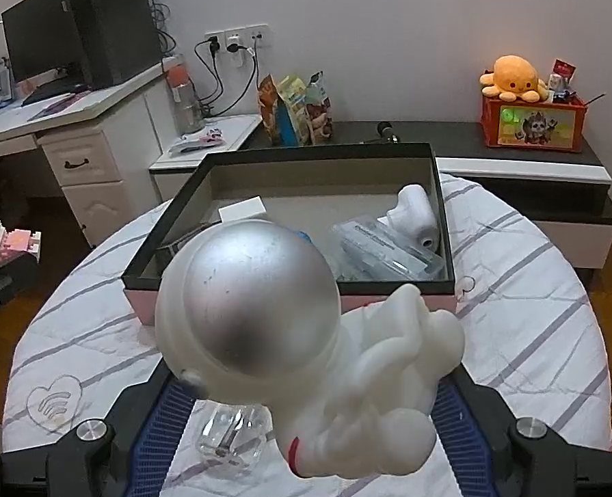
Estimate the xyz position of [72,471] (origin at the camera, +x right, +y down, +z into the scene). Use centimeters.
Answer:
(-4.4, 4.2, 6.2)

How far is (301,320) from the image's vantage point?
0.289ft

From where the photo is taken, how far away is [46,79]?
1.573m

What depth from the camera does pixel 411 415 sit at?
84 millimetres

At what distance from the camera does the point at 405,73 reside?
1.339m

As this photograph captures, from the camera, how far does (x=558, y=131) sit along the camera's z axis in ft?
3.634

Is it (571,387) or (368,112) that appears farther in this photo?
(368,112)

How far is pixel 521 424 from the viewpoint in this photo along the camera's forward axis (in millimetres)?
74

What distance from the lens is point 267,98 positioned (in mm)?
1319

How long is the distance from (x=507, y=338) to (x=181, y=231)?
1.129ft

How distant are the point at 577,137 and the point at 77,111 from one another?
1546 millimetres

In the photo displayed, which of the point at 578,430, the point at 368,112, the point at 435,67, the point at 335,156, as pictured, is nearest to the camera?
the point at 578,430

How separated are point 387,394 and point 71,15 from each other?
1525 millimetres

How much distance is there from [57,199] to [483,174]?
2.276 metres

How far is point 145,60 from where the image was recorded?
4.392 ft

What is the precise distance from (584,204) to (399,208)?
1.035m

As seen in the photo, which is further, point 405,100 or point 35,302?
point 35,302

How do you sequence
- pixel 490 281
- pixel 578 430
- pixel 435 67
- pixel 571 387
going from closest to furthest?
1. pixel 578 430
2. pixel 571 387
3. pixel 490 281
4. pixel 435 67

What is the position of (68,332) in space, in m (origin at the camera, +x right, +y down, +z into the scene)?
(-0.244, 0.088, 0.380)

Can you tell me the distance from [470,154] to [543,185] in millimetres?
245

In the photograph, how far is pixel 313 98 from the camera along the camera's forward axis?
126.2 cm

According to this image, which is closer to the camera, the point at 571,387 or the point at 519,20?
the point at 571,387

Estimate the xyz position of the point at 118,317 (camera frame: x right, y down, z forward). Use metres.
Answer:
(-0.188, 0.070, 0.391)
